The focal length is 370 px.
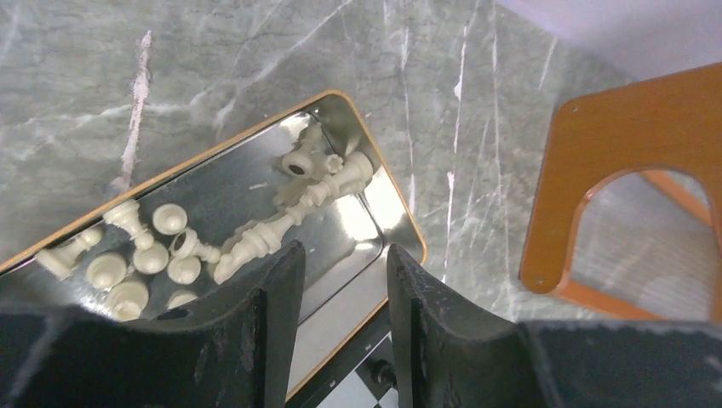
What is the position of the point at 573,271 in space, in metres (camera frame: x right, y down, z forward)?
(0.225, 0.069, 0.385)

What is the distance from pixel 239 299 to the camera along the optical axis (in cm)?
8.7

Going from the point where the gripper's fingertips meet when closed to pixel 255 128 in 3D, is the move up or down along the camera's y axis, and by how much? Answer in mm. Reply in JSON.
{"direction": "up", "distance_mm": 54}

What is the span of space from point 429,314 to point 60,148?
0.19 metres

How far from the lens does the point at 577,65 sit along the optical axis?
38.7 cm

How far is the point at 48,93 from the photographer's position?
0.17 meters

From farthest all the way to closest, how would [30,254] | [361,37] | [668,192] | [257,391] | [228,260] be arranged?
1. [668,192]
2. [361,37]
3. [228,260]
4. [30,254]
5. [257,391]

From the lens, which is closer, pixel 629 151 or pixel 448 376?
pixel 448 376

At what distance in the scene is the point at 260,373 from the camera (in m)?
0.08

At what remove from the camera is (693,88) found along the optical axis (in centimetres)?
27.1

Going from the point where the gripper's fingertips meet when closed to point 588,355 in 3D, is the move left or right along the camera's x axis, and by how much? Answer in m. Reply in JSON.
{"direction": "right", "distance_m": 0.026}

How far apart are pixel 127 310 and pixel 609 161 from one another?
1.176 feet

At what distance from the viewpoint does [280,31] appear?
0.744 feet

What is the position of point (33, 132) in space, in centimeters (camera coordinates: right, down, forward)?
(-15.2, -3.5, 16.9)

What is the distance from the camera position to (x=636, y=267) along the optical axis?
452 mm

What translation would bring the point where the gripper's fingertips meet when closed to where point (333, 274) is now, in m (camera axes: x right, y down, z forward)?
(-0.012, 0.028, 0.095)

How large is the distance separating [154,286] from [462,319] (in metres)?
0.17

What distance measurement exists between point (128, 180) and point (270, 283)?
13.6cm

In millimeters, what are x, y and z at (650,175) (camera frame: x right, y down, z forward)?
(351, -37, 440)

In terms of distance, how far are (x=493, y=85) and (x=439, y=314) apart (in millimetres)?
294

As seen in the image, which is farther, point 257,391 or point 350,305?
point 350,305

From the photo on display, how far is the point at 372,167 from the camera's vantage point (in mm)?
218

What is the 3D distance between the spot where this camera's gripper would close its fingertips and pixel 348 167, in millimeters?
78

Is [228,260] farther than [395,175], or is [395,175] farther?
[395,175]

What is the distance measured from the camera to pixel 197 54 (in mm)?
203

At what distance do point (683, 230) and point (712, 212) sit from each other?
0.36 m

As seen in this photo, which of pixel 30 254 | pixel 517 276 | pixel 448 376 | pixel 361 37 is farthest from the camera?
pixel 517 276
